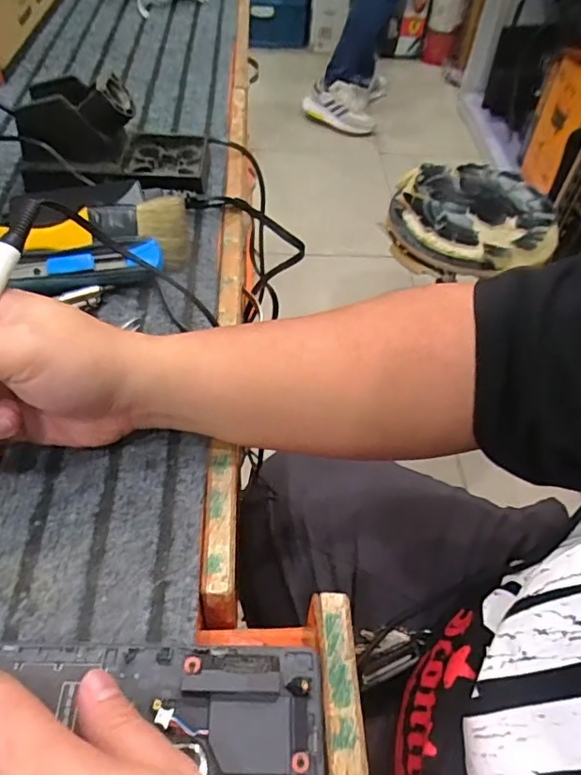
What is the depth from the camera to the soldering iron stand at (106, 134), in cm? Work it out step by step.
Edge pixels: (21, 146), (208, 148)
Physical size across the line of sight ≈ 16.6 cm
Size in pixels = √((208 - 21)² + (148 - 146)²) = 187 px
Focal length ≈ 550 px
Depth = focal length · physical size / size in pixels = 550 · 16.6 / 187 = 48.8 cm
